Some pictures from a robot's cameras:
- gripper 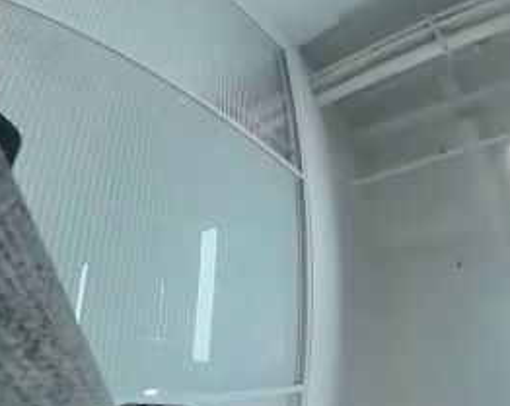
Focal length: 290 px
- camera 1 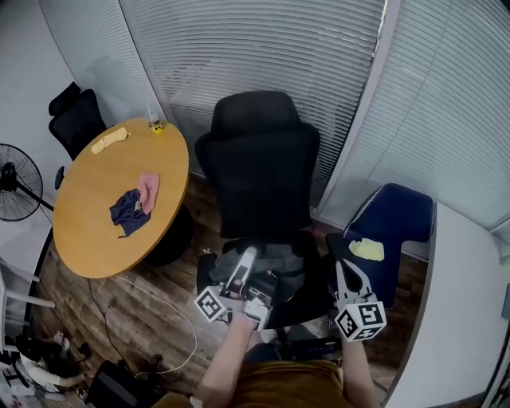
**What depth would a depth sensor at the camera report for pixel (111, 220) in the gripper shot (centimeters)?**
Roughly 73.0 centimetres.

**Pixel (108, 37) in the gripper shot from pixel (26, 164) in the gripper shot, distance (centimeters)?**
Roughly 57.2 centimetres.

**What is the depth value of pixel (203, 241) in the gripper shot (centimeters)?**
Roughly 100.1 centimetres.

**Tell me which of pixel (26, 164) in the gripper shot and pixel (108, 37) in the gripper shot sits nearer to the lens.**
Pixel (26, 164) in the gripper shot.

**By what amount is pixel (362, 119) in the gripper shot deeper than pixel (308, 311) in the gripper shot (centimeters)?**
Roughly 118.2 centimetres.

